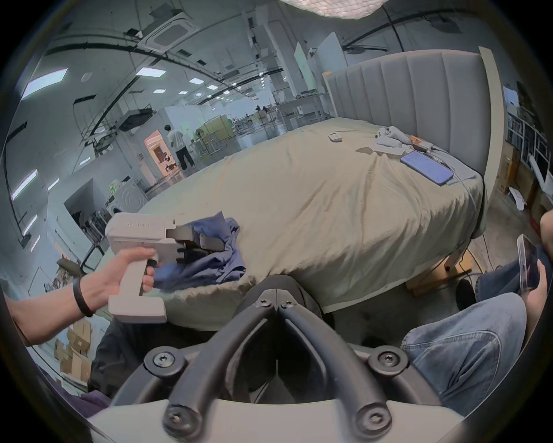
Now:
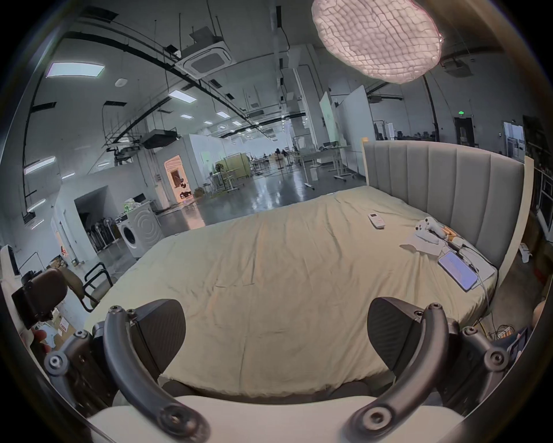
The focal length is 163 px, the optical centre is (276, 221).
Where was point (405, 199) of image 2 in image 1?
[370, 120]
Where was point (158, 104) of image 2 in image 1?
[127, 86]
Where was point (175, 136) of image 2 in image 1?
[151, 112]
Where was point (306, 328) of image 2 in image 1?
[243, 224]
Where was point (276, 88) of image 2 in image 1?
[250, 47]
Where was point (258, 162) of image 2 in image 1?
[241, 123]
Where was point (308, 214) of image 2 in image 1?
[271, 146]
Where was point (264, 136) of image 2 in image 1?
[244, 96]
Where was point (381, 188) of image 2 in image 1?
[348, 116]
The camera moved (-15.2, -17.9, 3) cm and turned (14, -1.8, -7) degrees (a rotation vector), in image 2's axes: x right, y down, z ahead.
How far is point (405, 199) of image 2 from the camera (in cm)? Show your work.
In image 1: (370, 120)
Lens distortion: too large to triangulate
Estimated depth ≈ 74.8 cm
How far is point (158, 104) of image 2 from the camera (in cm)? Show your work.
In image 1: (127, 86)
Lens distortion: too large to triangulate
Estimated depth ≈ 329.1 cm
